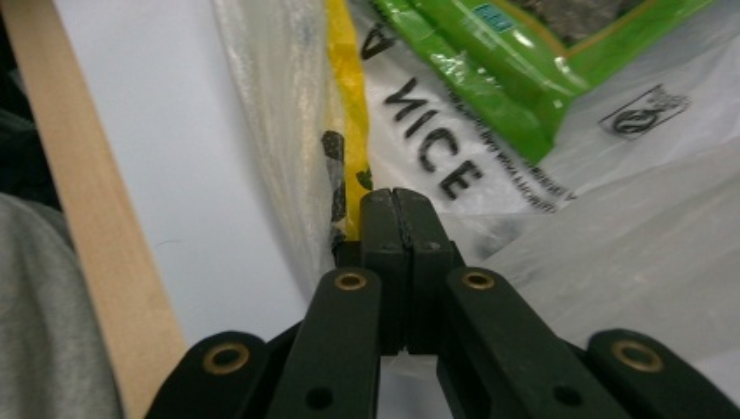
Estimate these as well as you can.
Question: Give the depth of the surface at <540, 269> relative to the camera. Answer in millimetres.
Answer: Roughly 92 mm.

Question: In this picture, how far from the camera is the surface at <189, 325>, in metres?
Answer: Roughly 0.112 m.

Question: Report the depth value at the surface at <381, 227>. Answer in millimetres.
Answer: Roughly 86 mm.

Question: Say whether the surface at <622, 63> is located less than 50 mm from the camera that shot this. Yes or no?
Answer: No.

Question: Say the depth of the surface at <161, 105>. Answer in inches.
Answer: Roughly 6.0 in.

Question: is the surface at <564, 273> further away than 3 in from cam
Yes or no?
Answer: Yes.

